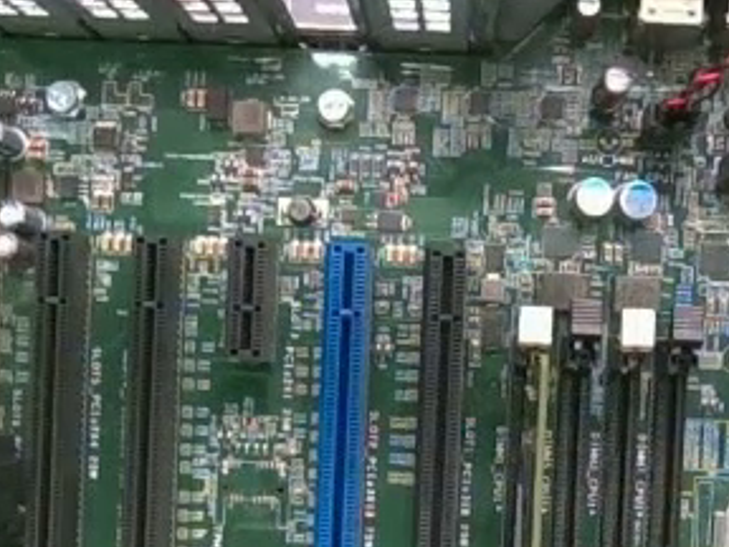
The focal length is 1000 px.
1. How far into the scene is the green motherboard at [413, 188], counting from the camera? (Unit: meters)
0.218 m
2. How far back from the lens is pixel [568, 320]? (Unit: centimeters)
20.9 cm
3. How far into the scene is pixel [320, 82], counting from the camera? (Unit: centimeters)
22.2 cm
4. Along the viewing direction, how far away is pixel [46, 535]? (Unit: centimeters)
21.5 cm
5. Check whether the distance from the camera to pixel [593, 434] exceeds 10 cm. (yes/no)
yes
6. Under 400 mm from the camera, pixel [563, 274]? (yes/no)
yes
